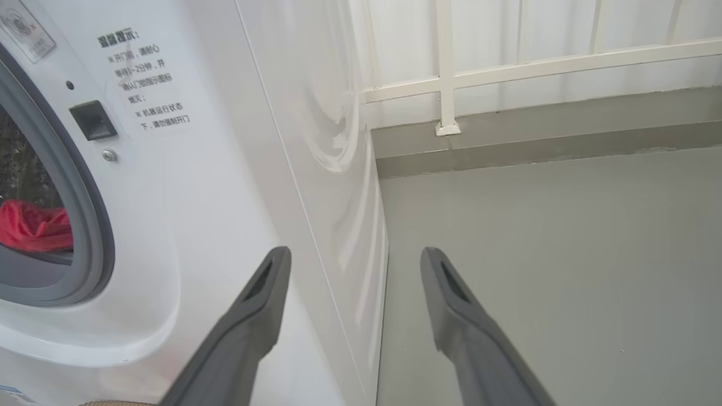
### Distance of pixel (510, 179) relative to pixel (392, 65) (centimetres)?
Approximately 53.6 centimetres

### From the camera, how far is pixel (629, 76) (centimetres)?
Approximately 112.8 centimetres

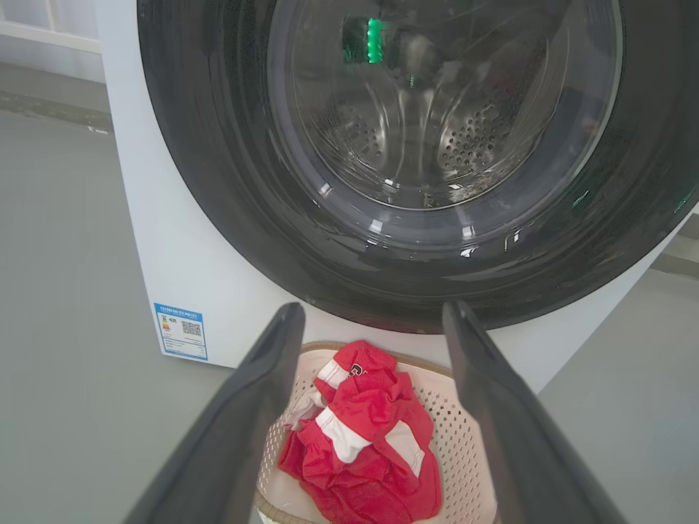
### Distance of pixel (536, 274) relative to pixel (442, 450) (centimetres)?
Approximately 32.2 centimetres

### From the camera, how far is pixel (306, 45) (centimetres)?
Approximately 34.3 centimetres

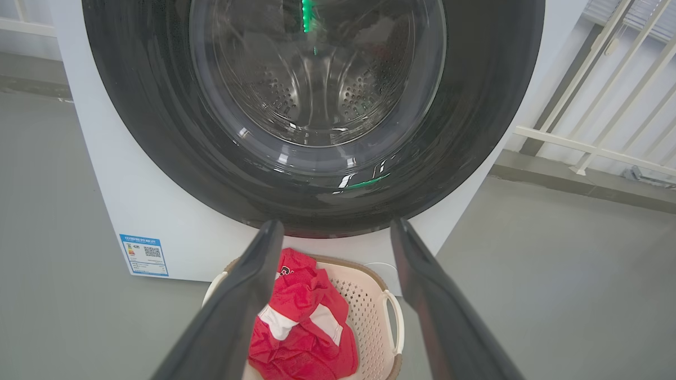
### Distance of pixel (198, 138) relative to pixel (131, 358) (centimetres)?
Approximately 41.1 centimetres

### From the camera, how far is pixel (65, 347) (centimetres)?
Approximately 43.6 centimetres

